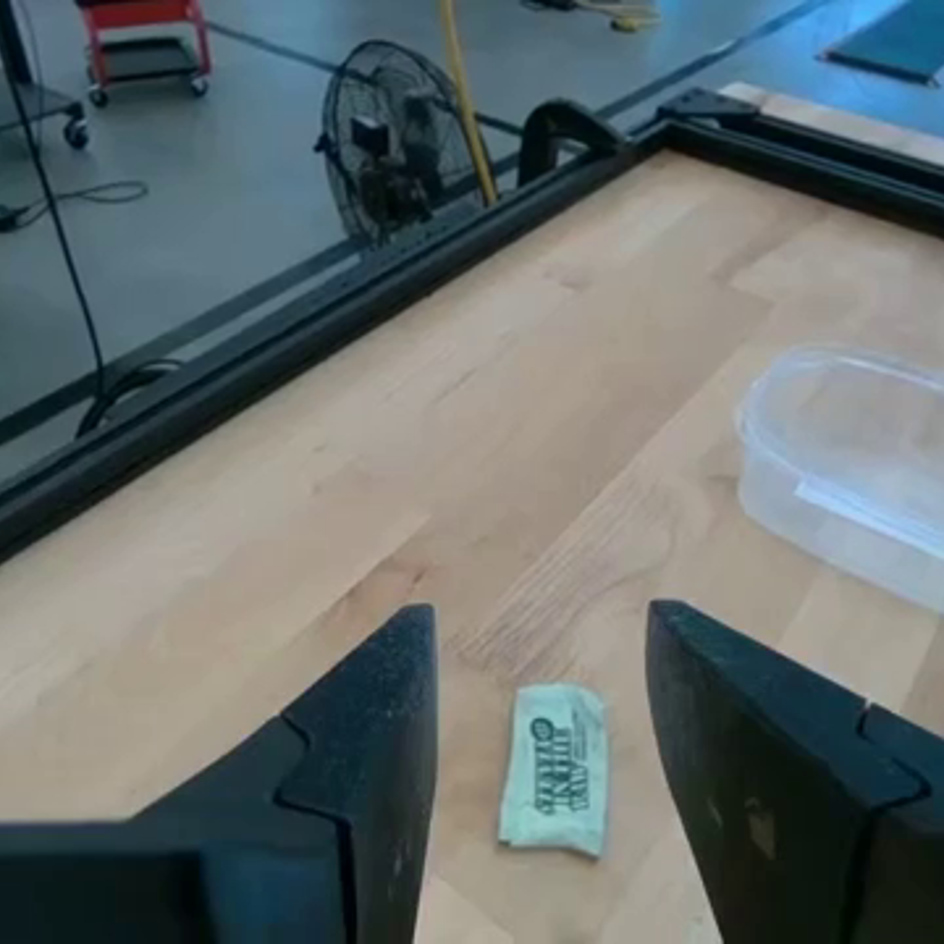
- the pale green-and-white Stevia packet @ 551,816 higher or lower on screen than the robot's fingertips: Lower
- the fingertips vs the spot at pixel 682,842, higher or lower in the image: Higher
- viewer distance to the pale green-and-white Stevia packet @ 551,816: 26.6 centimeters
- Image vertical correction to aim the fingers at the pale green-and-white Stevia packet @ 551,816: Down
